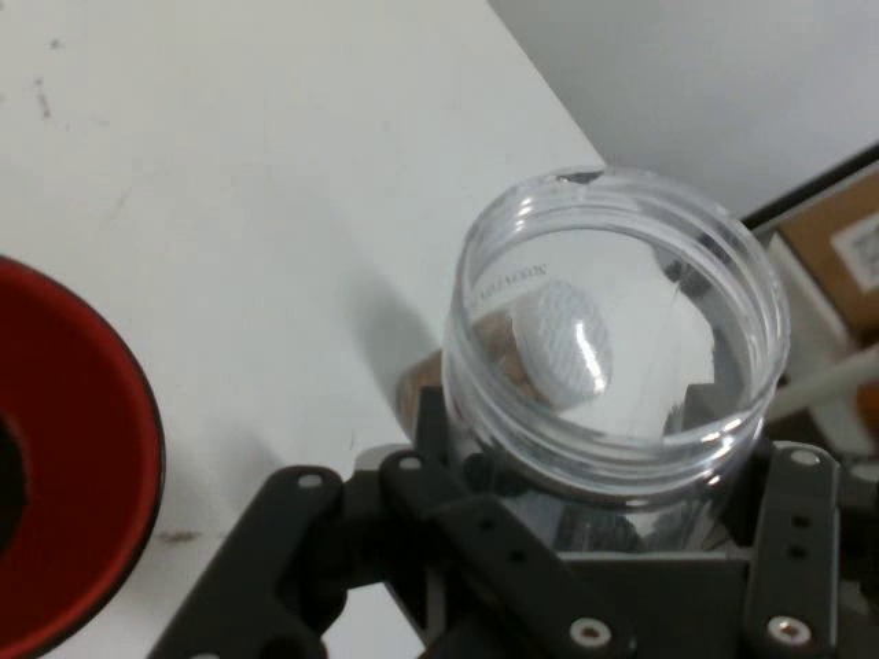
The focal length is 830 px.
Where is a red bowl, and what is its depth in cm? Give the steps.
Pixel: (77, 404)
Opposite edges: (81, 301), (81, 625)
Span in the image = 625 − 301 = 324 px
True span ≈ 12.3 cm
Distance from the camera = focal length × true span / span in the image = 830 × 12.3 / 324 = 31.5 cm
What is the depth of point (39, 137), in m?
0.420
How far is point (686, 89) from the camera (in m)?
1.067
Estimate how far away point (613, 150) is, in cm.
115.6
